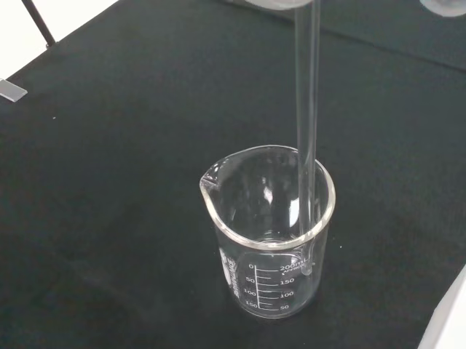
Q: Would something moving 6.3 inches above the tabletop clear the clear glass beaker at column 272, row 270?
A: Yes
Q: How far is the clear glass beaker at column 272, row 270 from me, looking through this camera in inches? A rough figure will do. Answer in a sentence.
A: It's roughly 9 inches from the lens.
